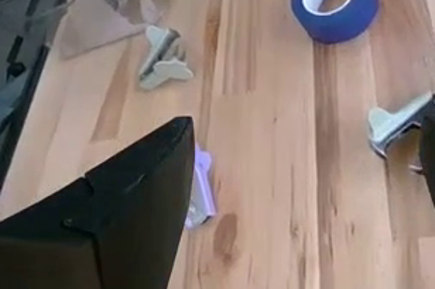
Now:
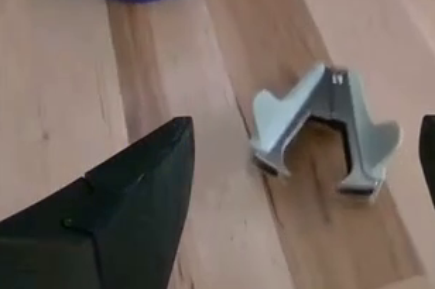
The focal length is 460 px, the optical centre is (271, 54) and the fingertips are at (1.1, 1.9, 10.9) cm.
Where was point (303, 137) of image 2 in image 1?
[410, 136]
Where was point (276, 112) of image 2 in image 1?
[386, 120]
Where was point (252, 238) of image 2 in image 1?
[371, 192]
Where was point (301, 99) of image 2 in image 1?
[409, 113]
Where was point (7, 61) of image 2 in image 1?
[261, 75]
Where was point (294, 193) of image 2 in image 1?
[401, 169]
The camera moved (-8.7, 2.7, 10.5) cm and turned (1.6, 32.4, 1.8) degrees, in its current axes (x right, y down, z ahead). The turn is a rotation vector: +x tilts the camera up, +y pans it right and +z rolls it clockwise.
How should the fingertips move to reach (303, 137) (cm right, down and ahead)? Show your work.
Same point in image 1: (410, 136)
Lens distortion: small
Corrected for the turn = (410, 136) rotated by (-1.6, -32.4, -1.8) degrees = (146, 149)
Disparity in x = 146 - 303 = -157 px
Pixels from centre = 146 - 271 = -125 px
Depth = (focal length · move right - pixels from centre · move ahead) / disparity = (460 · (-8.7) - (-125) · 10.5) / (-157) = (-4002 - (-1312.5)) / (-157) = -2689.5 / (-157) = 17.1 cm
Right of the camera = (x - centre x) · depth / focal length = (303 - 271) · 17.1 / 460 = 1.2 cm
Down from the camera = (y - centre y) · depth / focal length = (137 - 54) · 17.1 / 460 = 3.1 cm
From the fingertips = (right, down, depth) - fingertips = (1.2, 3.1, 17.1) - (1.1, 1.9, 10.9) = (0.1, 1.2, 6.2) cm
Is that point where the fingertips would close? no
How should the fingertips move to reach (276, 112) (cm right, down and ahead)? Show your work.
Same point in image 1: (386, 120)
Lens distortion: small
Corrected for the turn = (386, 120) rotated by (-1.6, -32.4, -1.8) degrees = (121, 136)
Disparity in x = 121 - 276 = -155 px
Pixels from centre = 121 - 271 = -150 px
Depth = (focal length · move right - pixels from centre · move ahead) / disparity = (460 · (-8.7) - (-150) · 10.5) / (-155) = (-4002 - (-1575)) / (-155) = -2427 / (-155) = 15.7 cm
Right of the camera = (x - centre x) · depth / focal length = (276 - 271) · 15.7 / 460 = 0.2 cm
Down from the camera = (y - centre y) · depth / focal length = (112 - 54) · 15.7 / 460 = 2.0 cm
From the fingertips = (right, down, depth) - fingertips = (0.2, 2.0, 15.7) - (1.1, 1.9, 10.9) = (-0.9, 0.1, 4.8) cm
Is that point where the fingertips would close? no
